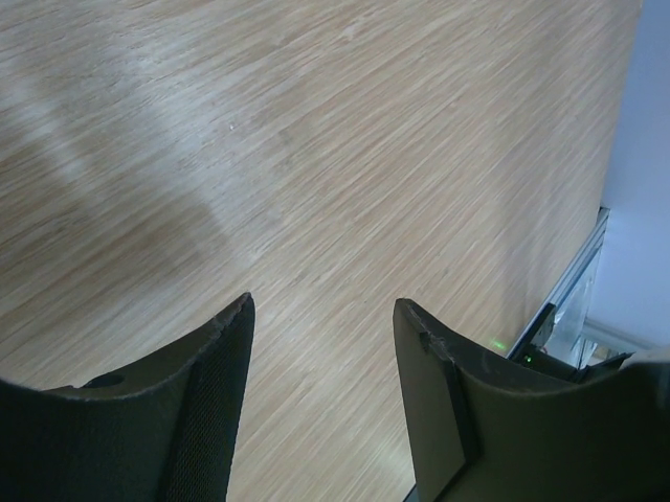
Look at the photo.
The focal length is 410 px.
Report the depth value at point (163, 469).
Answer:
0.068 meters from the camera.
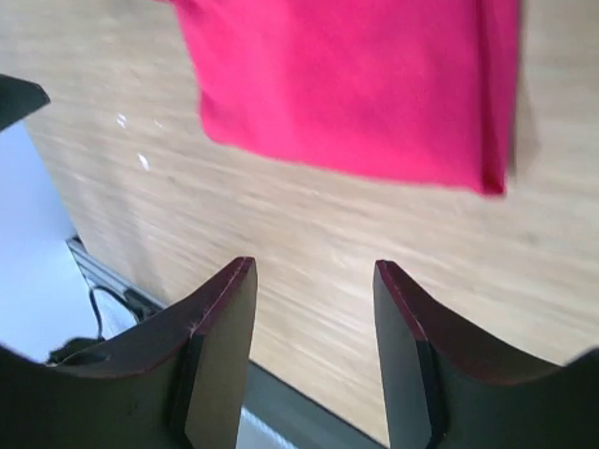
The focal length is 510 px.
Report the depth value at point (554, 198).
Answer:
0.204 meters from the camera.
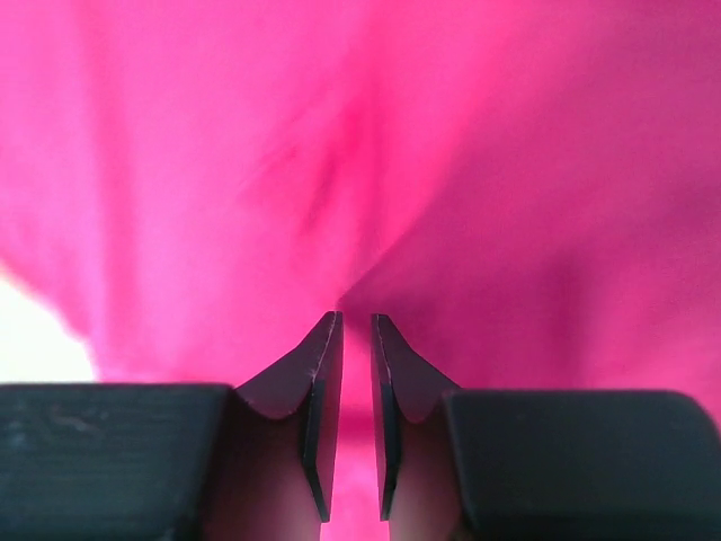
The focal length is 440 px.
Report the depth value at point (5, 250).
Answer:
0.220 meters from the camera.
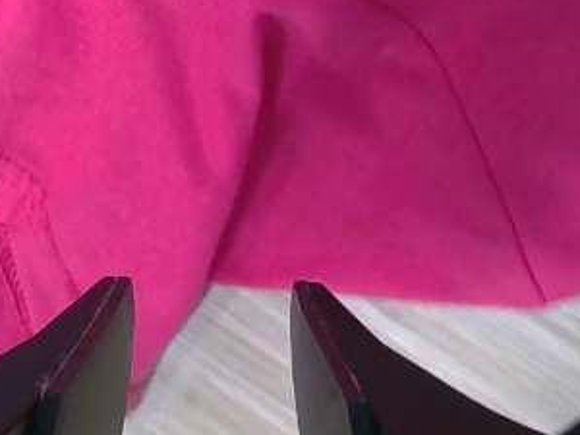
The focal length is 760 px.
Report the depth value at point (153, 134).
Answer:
0.196 meters from the camera.
